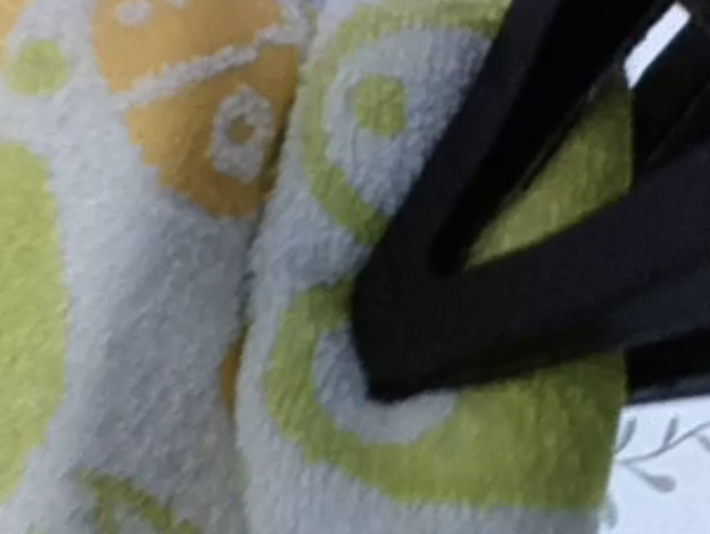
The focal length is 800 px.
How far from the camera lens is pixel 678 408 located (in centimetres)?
14.5

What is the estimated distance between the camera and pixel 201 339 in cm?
9.7

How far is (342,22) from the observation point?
0.358 ft

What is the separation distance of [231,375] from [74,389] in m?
0.020

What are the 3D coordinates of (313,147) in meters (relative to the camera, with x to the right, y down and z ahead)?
(-0.005, -0.015, 0.102)

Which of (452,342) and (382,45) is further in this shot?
(382,45)

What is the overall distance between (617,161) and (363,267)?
34 millimetres

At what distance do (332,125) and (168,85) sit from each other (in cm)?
2.1

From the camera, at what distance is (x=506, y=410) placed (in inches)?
3.21

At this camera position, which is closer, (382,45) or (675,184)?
(675,184)

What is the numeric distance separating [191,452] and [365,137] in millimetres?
44

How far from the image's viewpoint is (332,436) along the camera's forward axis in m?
0.086

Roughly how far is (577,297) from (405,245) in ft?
0.082

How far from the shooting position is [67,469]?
8.9 cm

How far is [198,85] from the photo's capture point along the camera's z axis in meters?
0.098

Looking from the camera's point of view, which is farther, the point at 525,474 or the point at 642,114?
the point at 642,114

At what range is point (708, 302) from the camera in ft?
0.223

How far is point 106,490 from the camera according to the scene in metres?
0.090

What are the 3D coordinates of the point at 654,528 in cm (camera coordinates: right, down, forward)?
(5.6, 4.8, 13.7)

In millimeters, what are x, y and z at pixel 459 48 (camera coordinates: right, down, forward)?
(13, -29, 102)
